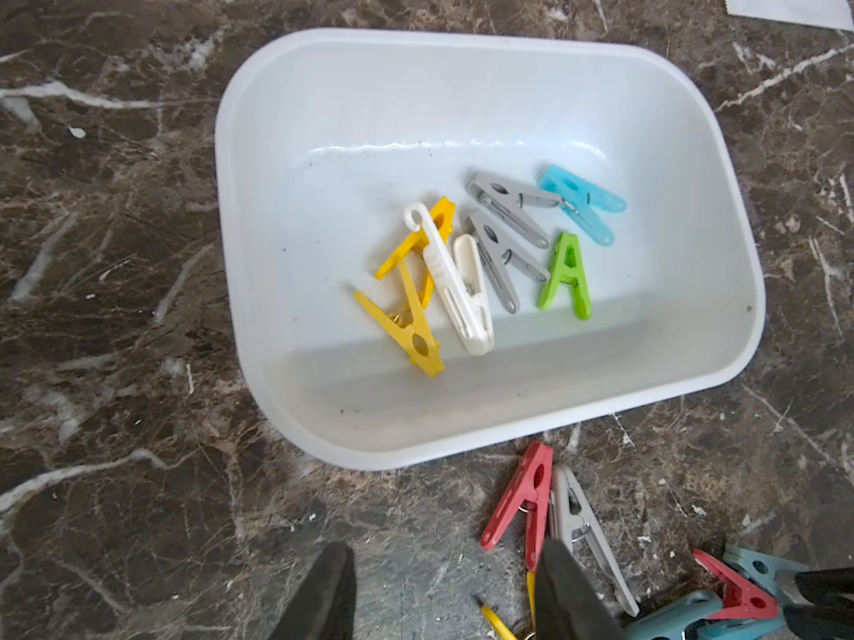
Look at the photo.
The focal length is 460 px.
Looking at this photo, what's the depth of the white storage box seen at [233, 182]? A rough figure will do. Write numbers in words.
Sixteen centimetres.

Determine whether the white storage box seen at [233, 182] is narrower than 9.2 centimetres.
No.

